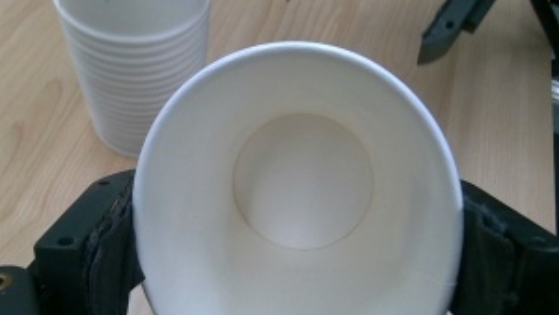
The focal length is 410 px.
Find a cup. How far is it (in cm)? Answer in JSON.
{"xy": [299, 172], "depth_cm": 12.6}
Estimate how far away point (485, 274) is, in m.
0.08
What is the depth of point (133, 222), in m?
0.09
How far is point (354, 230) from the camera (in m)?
0.12
